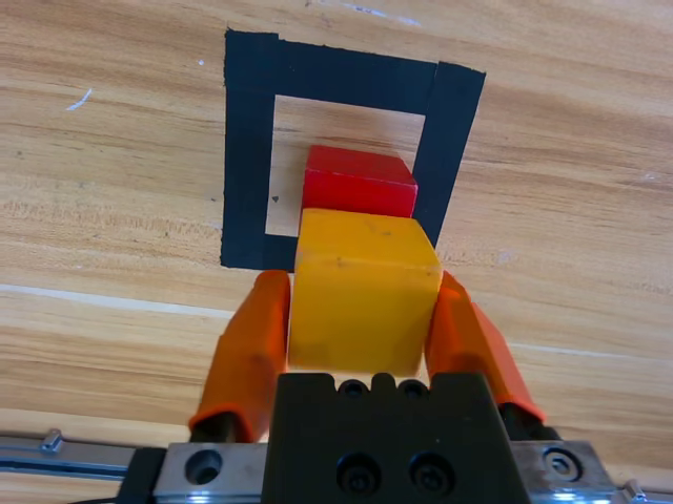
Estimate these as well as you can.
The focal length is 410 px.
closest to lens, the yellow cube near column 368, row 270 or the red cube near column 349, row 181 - The yellow cube.
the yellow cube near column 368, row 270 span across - 4.1 centimeters.
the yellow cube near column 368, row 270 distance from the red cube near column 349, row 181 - 4.1 centimeters.
